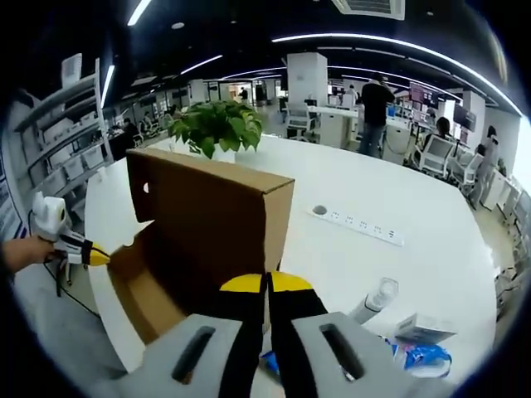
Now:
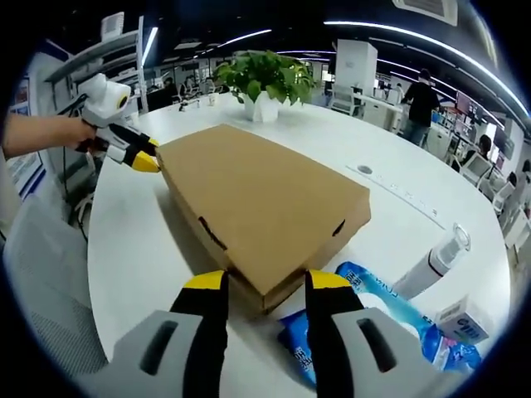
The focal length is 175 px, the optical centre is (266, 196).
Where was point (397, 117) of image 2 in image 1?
[354, 122]
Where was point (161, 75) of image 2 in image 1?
[121, 112]
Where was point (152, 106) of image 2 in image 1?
[115, 153]
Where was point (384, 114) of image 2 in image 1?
[341, 122]
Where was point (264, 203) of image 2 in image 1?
hidden
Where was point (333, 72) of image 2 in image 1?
[286, 88]
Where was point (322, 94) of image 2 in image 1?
[277, 111]
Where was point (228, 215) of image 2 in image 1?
hidden
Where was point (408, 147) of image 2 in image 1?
[364, 162]
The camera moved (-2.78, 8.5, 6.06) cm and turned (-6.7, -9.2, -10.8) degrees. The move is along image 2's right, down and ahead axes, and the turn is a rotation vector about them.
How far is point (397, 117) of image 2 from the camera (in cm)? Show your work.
In image 1: (354, 122)
Lens distortion: too large to triangulate
Estimated depth: about 223.7 cm
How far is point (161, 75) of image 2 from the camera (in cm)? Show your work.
In image 1: (121, 112)
Lens distortion: too large to triangulate
Estimated depth: about 421.9 cm
